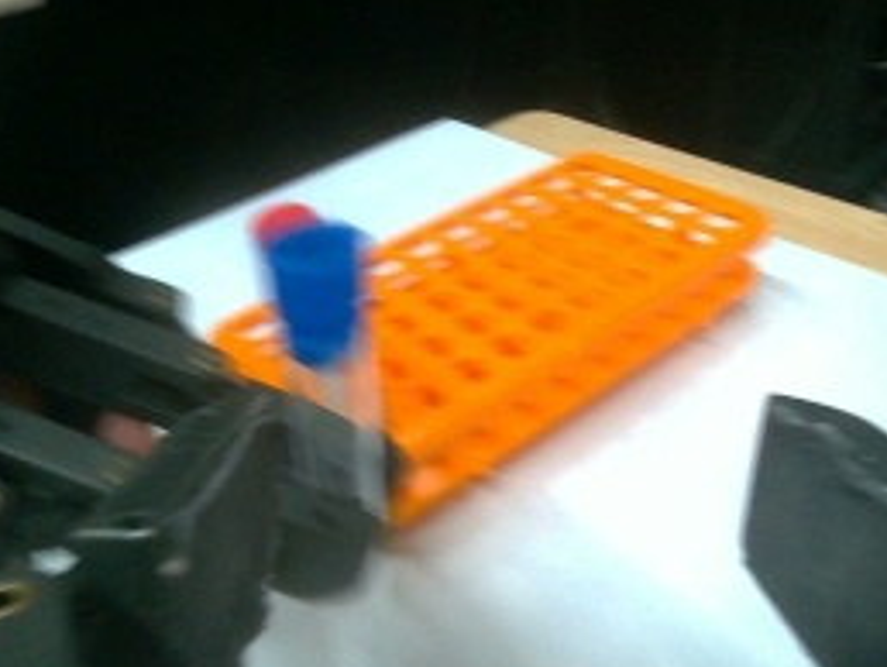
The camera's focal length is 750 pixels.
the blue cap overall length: 2 cm.
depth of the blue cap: 11 cm.
